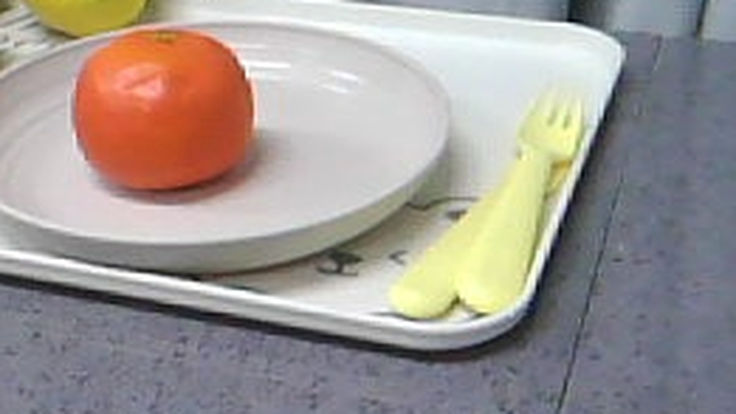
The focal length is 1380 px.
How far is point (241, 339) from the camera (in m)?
0.470
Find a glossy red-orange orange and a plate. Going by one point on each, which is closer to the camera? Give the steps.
Glossy red-orange orange: pixel (164, 105), depth ~ 51.6 cm
Plate: pixel (353, 119), depth ~ 59.6 cm
Compare the depths: 51.6 < 59.6
Closer to the camera: glossy red-orange orange
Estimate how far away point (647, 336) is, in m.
0.451
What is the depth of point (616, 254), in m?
0.493
